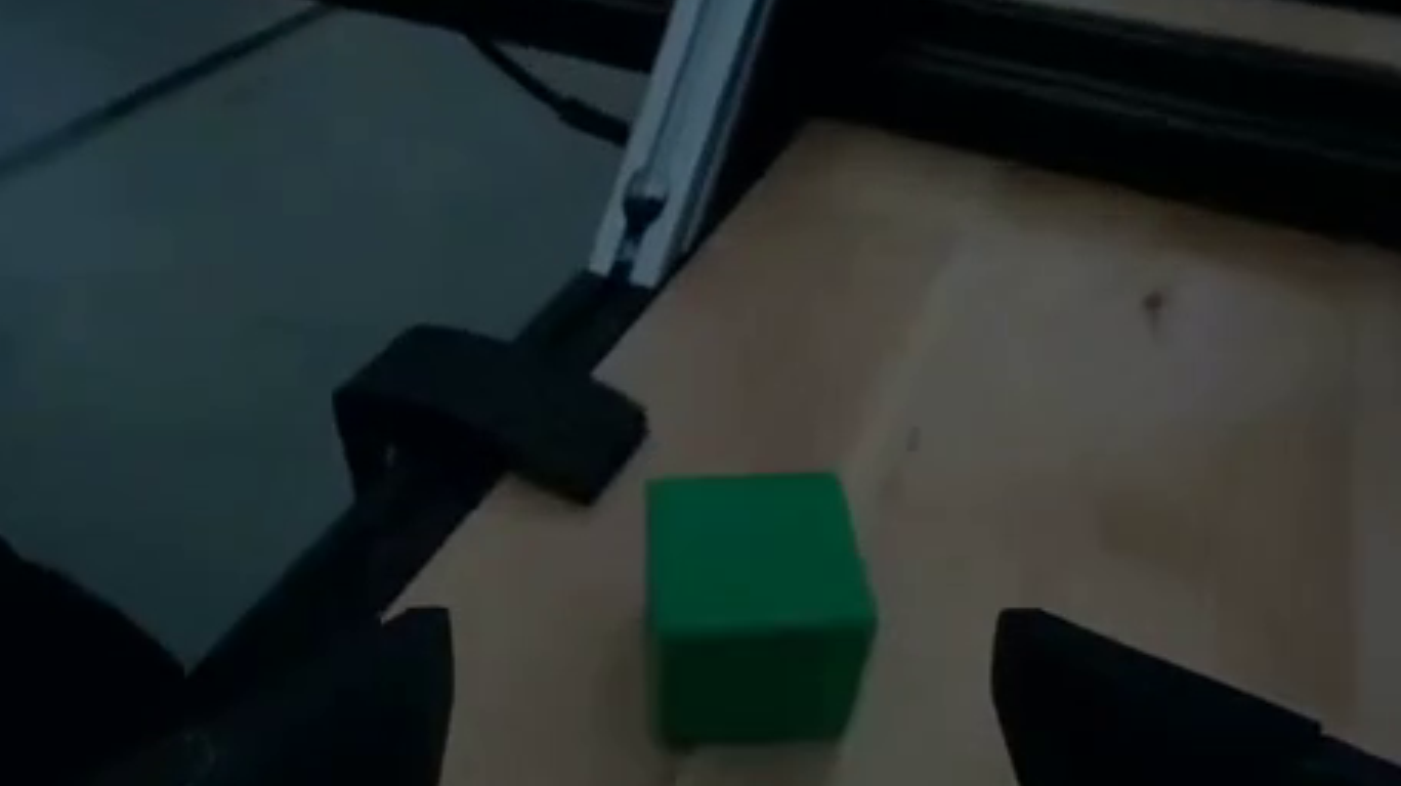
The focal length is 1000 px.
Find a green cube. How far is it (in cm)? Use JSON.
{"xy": [760, 597], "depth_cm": 13.8}
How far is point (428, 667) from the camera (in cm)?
9.5
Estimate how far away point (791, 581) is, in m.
0.139
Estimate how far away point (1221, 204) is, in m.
0.270
